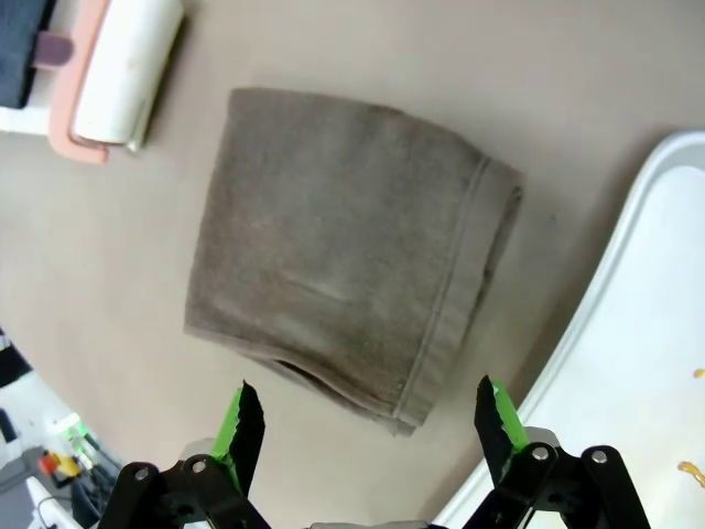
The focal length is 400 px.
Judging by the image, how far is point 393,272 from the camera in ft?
0.675

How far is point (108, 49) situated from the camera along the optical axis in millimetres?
186

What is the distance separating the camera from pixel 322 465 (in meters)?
0.262

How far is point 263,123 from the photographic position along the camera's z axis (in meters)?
0.210

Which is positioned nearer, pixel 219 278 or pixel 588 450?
pixel 588 450

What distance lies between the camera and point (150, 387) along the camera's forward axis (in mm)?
307

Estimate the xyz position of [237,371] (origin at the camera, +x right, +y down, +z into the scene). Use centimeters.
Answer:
(-8.0, 7.0, 26.8)

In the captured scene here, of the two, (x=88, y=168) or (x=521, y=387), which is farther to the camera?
(x=88, y=168)

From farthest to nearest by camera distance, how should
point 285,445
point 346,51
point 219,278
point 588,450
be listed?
point 285,445
point 219,278
point 346,51
point 588,450

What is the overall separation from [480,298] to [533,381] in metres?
0.058

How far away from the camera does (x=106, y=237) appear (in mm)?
289

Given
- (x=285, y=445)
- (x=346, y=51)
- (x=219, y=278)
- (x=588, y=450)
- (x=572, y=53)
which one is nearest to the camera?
(x=588, y=450)

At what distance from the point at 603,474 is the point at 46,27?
1.137ft

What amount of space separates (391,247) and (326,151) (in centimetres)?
6.1

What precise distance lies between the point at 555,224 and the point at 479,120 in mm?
64

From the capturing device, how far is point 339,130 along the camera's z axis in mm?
201

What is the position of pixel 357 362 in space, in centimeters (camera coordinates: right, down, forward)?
(0.3, 5.0, 21.8)

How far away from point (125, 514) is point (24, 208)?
42.4cm

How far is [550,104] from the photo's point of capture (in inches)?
6.77

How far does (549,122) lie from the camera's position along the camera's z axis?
0.174 meters

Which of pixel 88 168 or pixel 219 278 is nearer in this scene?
pixel 219 278

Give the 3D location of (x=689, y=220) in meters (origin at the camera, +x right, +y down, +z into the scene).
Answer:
(0.174, -0.026, 0.155)

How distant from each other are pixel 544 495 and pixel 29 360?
0.574m
